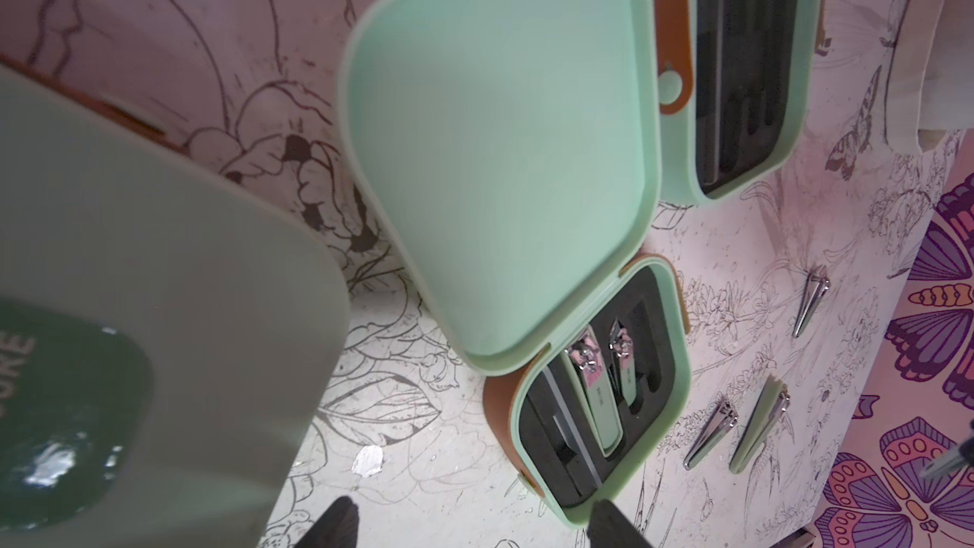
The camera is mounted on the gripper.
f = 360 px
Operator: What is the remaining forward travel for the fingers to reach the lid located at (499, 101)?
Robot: Estimated 5.0 cm.
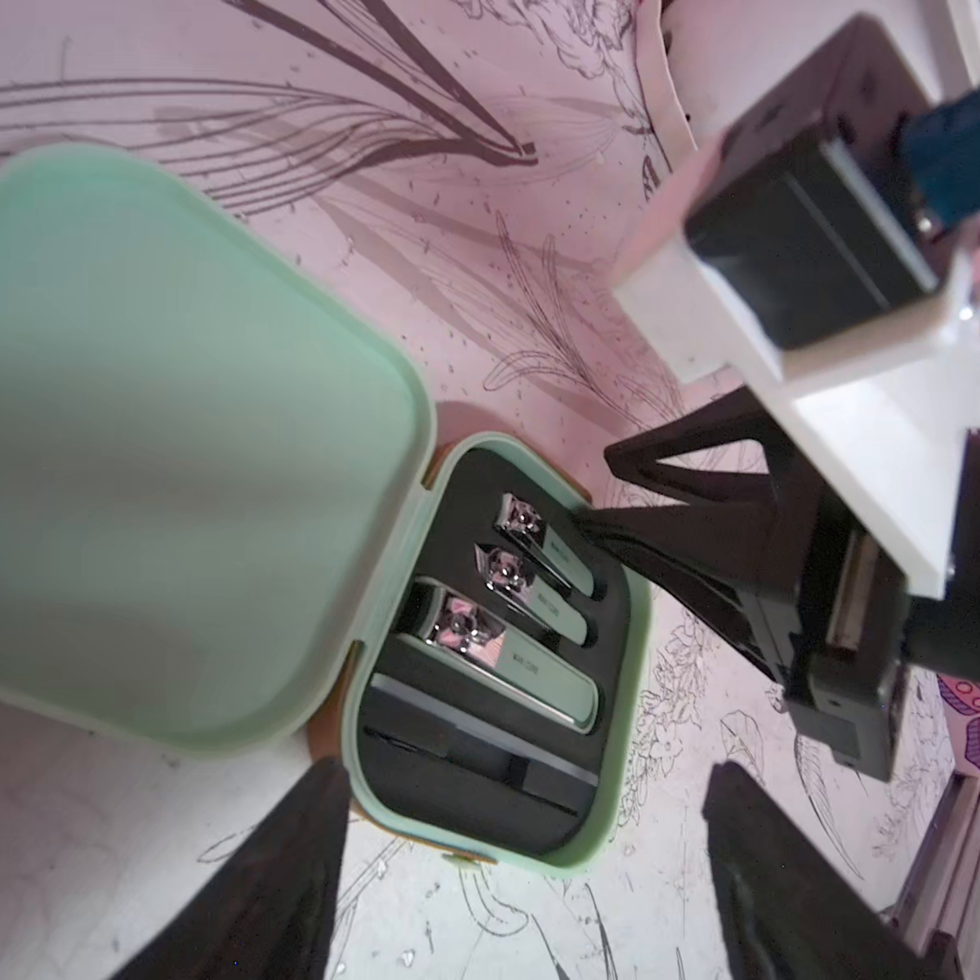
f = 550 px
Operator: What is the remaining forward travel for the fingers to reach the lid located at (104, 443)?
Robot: Estimated 4.8 cm.
